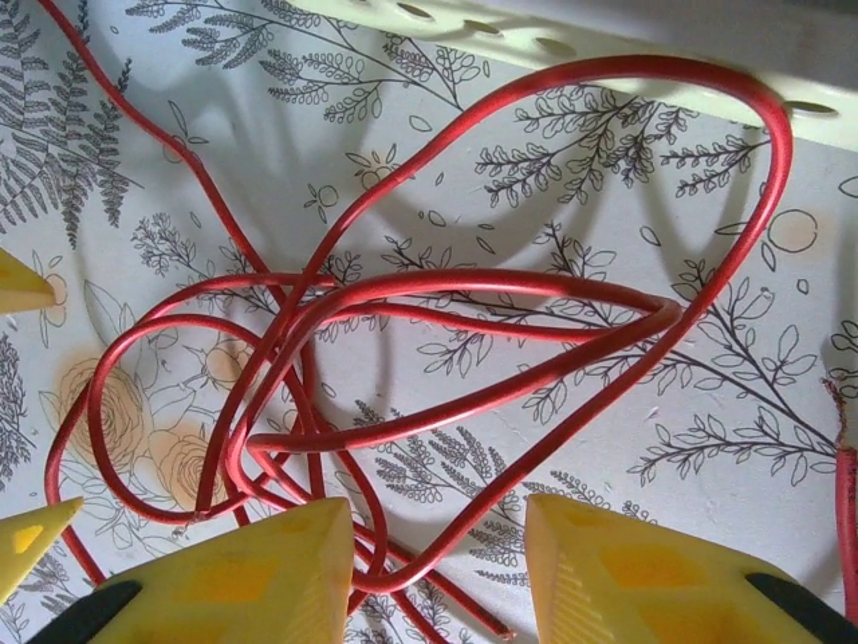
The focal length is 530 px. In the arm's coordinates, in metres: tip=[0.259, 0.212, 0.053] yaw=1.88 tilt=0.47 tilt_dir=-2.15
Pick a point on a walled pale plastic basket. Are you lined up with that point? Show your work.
Walled pale plastic basket: pixel (499, 34)
Going straight down, the gripper lands at: (487, 449)
Gap right in the image ≈ 0.008 m
Gap up in the image ≈ 0.090 m
Image right, in the arm's axes = (cos(yaw), sin(yaw)) = (cos(1.88), sin(1.88)) = (-0.304, 0.953)
Image up, in the arm's axes = (-sin(yaw), cos(yaw)) = (-0.953, -0.304)
Move = gap right · image right + gap up · image up = 0.008 · (-0.304, 0.953) + 0.090 · (-0.953, -0.304) = (-0.088, -0.020) m
New position = tip + move = (0.259, 0.212) + (-0.088, -0.020) = (0.171, 0.192) m
Distance to move = √((-0.088)² + (-0.020)²) = 0.090 m
Lined up (within 0.02 m)? 0.090 ≥ 0.02, so no
